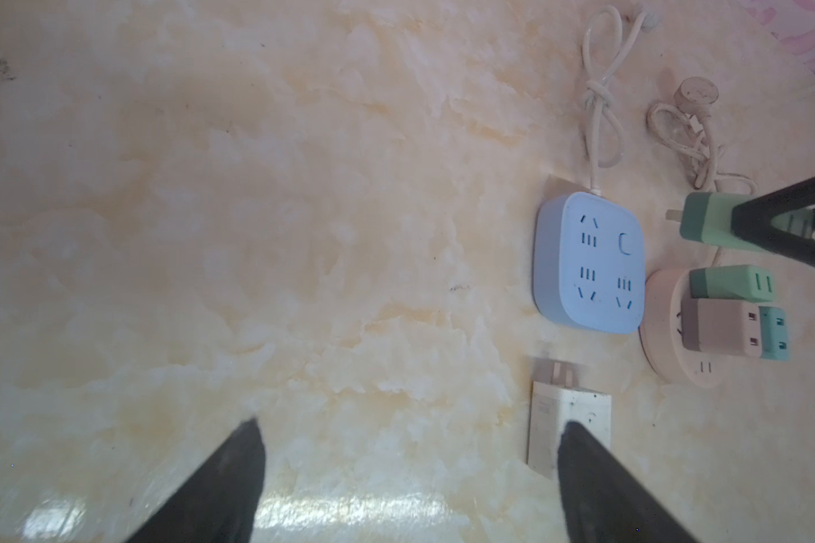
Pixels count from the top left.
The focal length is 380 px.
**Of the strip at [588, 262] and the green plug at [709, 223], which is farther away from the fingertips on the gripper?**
strip

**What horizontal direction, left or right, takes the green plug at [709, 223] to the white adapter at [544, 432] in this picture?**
left

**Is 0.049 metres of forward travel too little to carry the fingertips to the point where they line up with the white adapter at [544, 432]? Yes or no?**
yes

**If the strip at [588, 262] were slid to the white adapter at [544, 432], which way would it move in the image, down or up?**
down

